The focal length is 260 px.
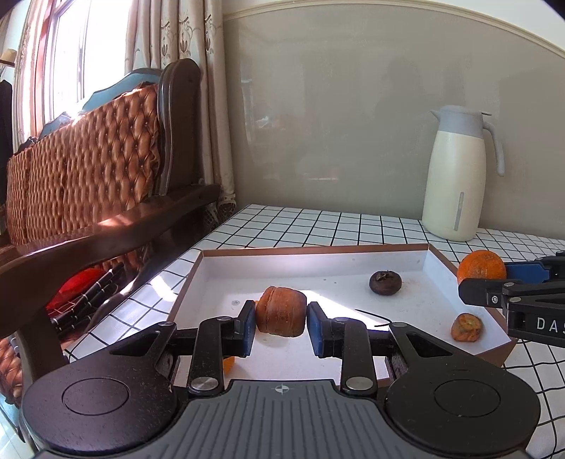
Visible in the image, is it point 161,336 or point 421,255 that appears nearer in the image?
point 161,336

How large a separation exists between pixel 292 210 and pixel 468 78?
56.0 cm

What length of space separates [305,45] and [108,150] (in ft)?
1.86

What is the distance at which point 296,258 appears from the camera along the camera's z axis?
350mm

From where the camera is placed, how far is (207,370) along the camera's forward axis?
66 millimetres

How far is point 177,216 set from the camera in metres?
0.50

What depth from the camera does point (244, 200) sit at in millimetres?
724

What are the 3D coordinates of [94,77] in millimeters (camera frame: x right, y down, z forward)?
(-914, -806, 840)

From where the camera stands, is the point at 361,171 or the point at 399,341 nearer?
the point at 399,341

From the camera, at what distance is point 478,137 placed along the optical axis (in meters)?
0.37

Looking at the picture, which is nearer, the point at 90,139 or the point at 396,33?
the point at 396,33

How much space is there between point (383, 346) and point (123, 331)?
287 millimetres

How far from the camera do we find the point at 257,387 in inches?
2.35

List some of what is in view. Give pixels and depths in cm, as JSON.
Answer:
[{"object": "shrivelled orange fruit", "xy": [466, 327], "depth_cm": 21.9}, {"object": "dark round fruit", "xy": [385, 282], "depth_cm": 30.9}, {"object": "wrinkled brown fruit", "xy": [281, 311], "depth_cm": 13.5}, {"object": "white tray", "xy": [434, 253], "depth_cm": 33.3}]

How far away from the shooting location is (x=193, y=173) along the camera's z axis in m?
0.63

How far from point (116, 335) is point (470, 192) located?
61.1 cm

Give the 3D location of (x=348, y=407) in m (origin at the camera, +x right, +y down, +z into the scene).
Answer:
(0.015, 0.038, 0.052)

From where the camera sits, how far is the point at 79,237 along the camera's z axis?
29.5 centimetres
